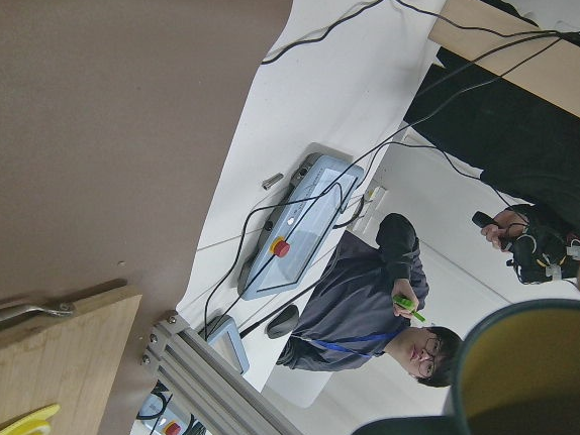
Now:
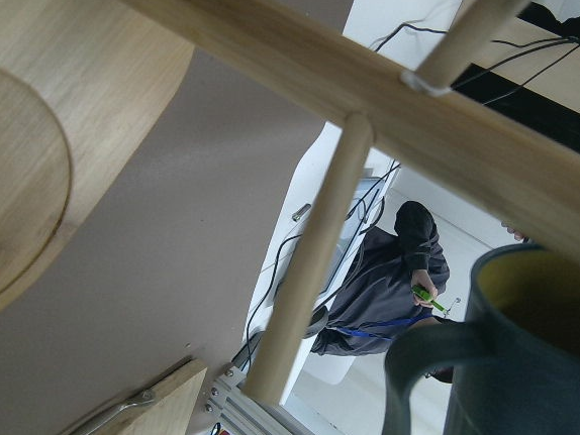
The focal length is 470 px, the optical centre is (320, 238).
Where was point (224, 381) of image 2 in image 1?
[165, 326]
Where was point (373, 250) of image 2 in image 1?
[352, 259]
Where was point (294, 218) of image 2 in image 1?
[264, 186]
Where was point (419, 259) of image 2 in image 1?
[402, 269]
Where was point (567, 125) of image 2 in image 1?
[549, 134]
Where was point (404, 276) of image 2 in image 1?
[385, 286]
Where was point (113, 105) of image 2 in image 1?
out of view
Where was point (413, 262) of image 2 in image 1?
[396, 272]
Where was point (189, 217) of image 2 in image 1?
[119, 76]
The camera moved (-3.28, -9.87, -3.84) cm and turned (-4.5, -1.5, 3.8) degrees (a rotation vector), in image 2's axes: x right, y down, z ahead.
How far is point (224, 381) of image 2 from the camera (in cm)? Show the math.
In image 1: (165, 326)
Lens distortion: small
Corrected for the turn = (165, 326) rotated by (4.5, 1.5, -3.8) degrees = (185, 297)
Parallax in y = 297 - 381 = -84 px
Pixels from centre = 297 - 238 = 59 px
Depth = (focal length * move down - pixels from centre * move ahead) / parallax = (470 * (-9.87) - 59 * (-3.84)) / (-84) = (-4638.9 - (-226.56)) / (-84) = -4412.34 / (-84) = 52.5 cm
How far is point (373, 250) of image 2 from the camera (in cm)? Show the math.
In image 1: (352, 259)
Lens distortion: small
Corrected for the turn = (352, 259) rotated by (4.5, 1.5, -3.8) degrees = (364, 220)
Parallax in y = 220 - 250 = -30 px
Pixels from centre = 220 - 238 = -18 px
Depth = (focal length * move down - pixels from centre * move ahead) / parallax = (470 * (-9.87) - (-18) * (-3.84)) / (-30) = (-4638.9 - 69.12) / (-30) = -4708.02 / (-30) = 156.9 cm
